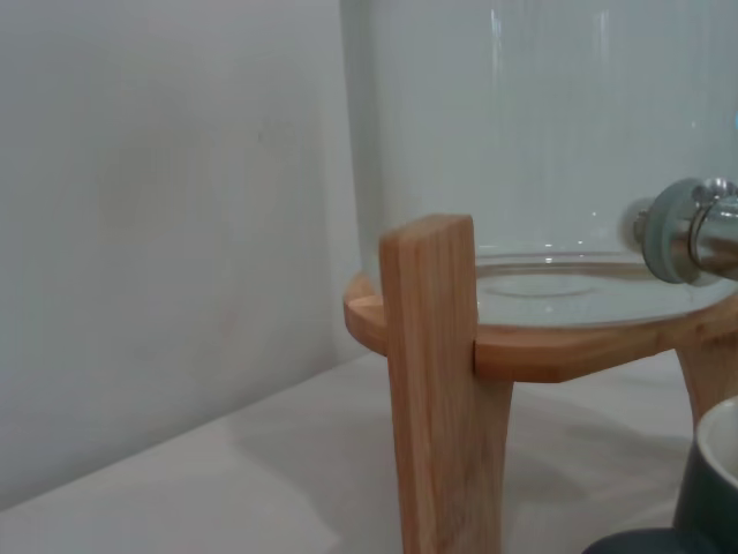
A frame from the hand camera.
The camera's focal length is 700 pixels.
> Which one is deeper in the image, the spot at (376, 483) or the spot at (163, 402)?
The spot at (163, 402)
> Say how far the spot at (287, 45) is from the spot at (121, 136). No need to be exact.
0.12 metres
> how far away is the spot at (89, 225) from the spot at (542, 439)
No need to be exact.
0.25 metres
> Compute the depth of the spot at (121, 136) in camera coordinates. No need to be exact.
0.35 metres
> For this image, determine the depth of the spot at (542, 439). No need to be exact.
0.36 metres
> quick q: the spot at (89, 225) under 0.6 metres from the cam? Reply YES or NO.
YES
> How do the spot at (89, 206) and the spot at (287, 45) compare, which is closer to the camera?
The spot at (89, 206)
